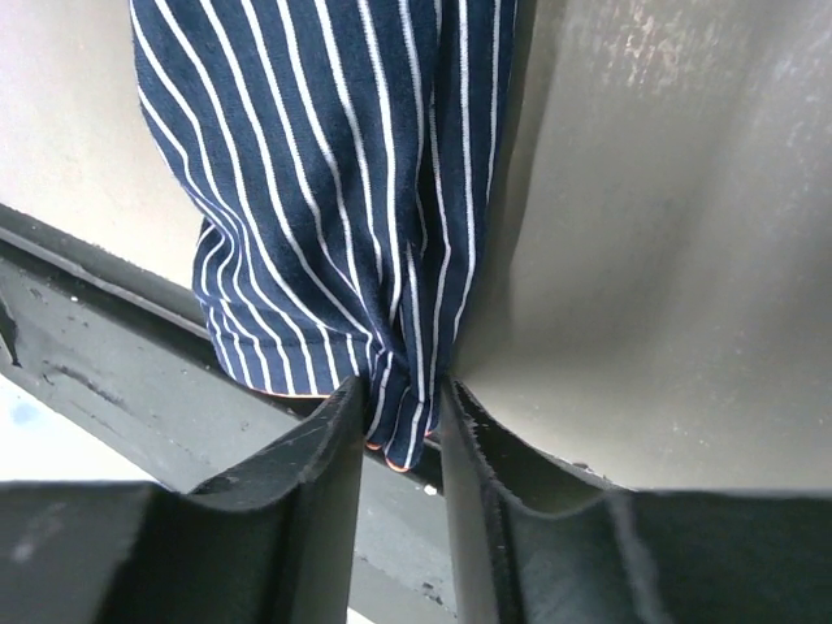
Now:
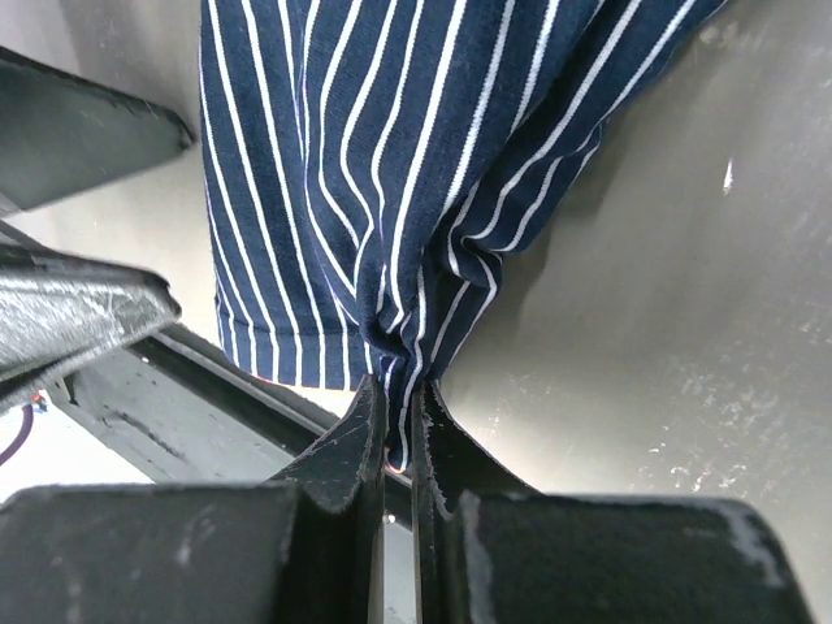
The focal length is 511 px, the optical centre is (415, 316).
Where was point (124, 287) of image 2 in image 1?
moved
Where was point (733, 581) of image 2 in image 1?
on the gripper
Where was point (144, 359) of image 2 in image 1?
[73, 298]
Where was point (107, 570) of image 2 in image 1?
on the gripper
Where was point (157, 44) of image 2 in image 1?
out of view
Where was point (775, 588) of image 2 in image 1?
on the gripper
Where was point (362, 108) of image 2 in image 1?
out of view
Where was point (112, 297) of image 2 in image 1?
out of view
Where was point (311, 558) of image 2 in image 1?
on the gripper
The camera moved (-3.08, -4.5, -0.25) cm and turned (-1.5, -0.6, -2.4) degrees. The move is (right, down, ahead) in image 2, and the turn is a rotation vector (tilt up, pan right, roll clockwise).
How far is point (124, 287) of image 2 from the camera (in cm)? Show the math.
In image 1: it moved, so can't triangulate
Estimated depth ~ 10.6 cm
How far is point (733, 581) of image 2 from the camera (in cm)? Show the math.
In image 1: it moves with the camera, so can't triangulate
Estimated depth ~ 3.1 cm
